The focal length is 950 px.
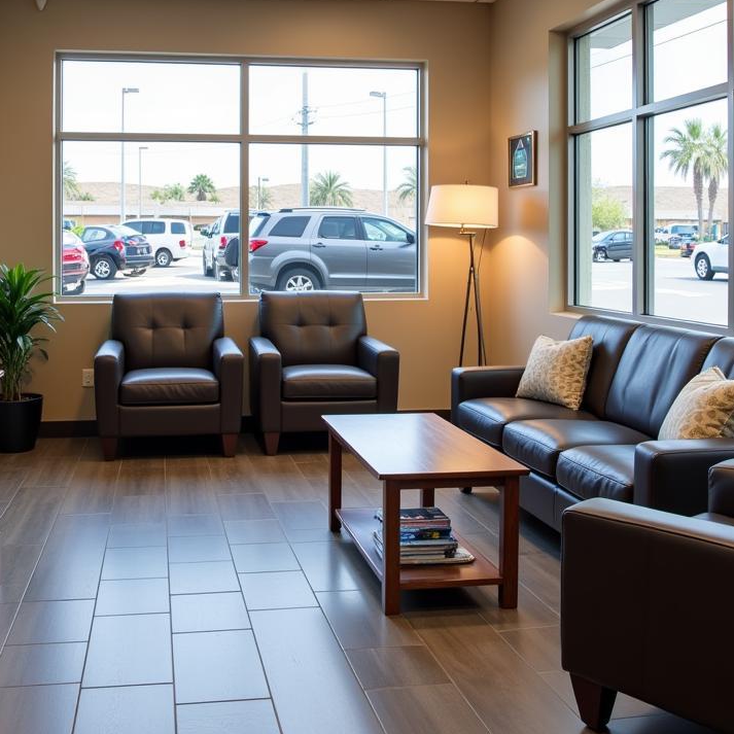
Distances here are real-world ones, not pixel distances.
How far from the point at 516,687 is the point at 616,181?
315 cm

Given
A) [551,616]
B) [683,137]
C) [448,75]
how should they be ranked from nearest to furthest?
[551,616] → [683,137] → [448,75]

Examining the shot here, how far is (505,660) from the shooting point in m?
2.72

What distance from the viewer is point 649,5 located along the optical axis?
460cm

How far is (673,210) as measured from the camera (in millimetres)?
4489

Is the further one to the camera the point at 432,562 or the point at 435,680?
the point at 432,562

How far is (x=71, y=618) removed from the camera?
2.95 m

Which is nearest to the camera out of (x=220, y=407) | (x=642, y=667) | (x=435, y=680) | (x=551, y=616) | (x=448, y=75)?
(x=642, y=667)

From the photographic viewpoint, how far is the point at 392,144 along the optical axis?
6.24m

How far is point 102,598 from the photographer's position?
3.12m

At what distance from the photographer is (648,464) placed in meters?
2.94

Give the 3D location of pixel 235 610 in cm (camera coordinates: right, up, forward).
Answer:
(-42, -76, 303)

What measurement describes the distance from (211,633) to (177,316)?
313 cm

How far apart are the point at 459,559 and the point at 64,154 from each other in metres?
3.91

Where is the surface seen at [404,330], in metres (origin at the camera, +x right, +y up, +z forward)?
(0.24, 0.24, 6.25)

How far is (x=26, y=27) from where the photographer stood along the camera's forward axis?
556cm

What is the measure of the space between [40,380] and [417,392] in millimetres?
2391

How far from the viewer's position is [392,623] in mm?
2973

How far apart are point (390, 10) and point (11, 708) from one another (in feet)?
16.2

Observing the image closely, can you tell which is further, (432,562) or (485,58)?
(485,58)

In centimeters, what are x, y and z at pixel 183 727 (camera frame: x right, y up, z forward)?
(-43, -85, 228)

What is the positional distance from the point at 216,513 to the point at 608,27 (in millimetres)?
3219

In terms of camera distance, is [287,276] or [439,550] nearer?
[439,550]
